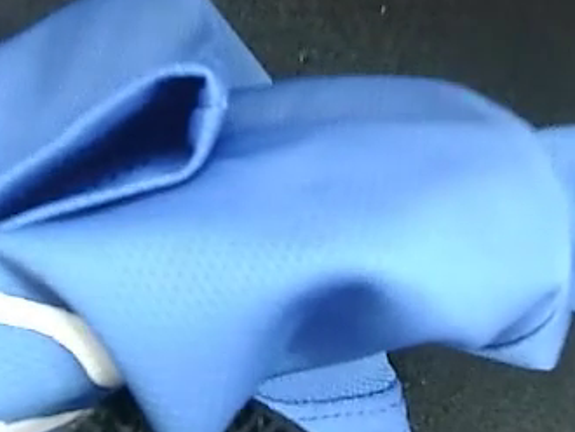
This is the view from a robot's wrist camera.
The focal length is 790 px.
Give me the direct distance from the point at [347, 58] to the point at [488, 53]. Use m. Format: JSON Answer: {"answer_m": 0.036}
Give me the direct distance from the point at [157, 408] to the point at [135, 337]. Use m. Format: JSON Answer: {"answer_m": 0.011}
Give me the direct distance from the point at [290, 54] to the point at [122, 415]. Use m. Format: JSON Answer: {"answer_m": 0.117}
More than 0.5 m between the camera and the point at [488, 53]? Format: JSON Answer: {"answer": false}
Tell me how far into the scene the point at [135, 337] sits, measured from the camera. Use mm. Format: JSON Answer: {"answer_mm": 113}
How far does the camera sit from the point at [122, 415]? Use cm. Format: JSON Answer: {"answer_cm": 11.6}
